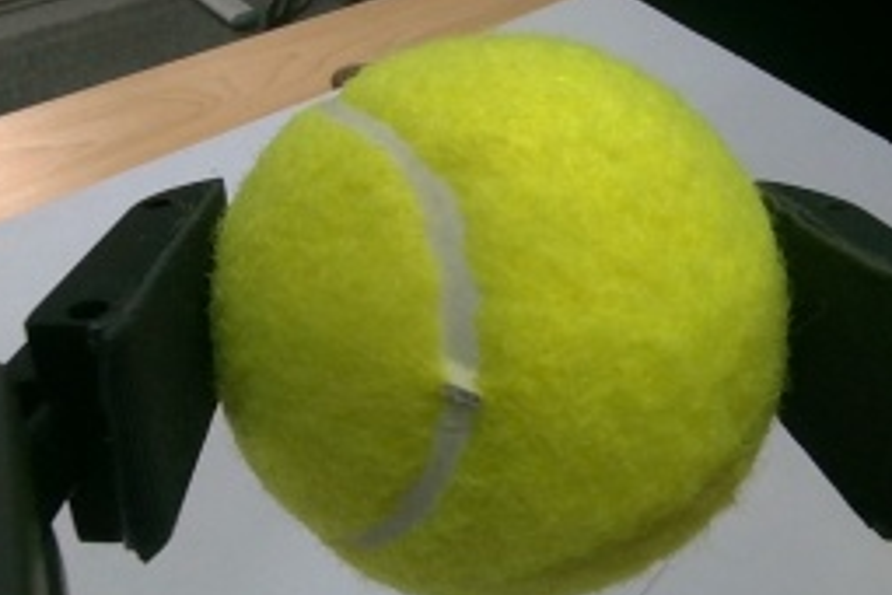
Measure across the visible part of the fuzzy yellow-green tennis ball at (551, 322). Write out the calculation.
True size ≈ 6.6 cm
Edges: (215, 322), (785, 322)
Size in the image = 785 - 215 = 570 px
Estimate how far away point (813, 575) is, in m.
0.291
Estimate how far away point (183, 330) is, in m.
0.089
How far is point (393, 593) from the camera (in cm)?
25.7
